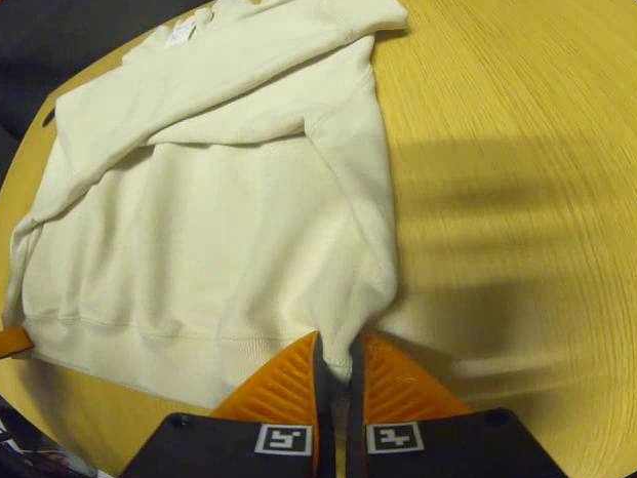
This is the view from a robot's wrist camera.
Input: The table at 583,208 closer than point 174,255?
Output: Yes.
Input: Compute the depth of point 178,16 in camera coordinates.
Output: 41.2 centimetres.
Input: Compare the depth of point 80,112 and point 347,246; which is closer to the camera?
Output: Point 347,246.
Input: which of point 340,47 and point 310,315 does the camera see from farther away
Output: Point 340,47.
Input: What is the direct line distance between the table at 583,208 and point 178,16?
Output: 64.3 centimetres.
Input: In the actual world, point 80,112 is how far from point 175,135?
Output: 23.6 centimetres.
